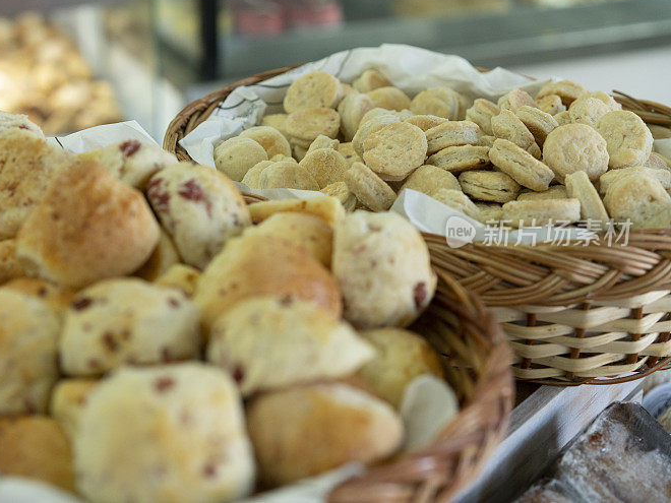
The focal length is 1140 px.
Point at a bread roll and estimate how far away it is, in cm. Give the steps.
Location: (284, 344)
Opposite edges: (208, 340), (373, 353)
Size in the image = sqrt((373 - 208)**2 + (353 - 340)**2) = 166 px
Real size ~ 8.4 cm
Depth = focal length * real size / size in the image = 1140 * 8.4 / 166 = 57.7 cm
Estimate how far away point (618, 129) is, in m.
0.819
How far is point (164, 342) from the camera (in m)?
0.588
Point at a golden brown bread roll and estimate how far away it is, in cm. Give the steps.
Location: (263, 276)
Opposite edges: (199, 278), (331, 275)
Size in the image = sqrt((331 - 199)**2 + (278 - 275)**2) = 132 px
Real size ~ 7.2 cm
Depth = focal length * real size / size in the image = 1140 * 7.2 / 132 = 62.2 cm
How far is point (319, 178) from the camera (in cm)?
82.3
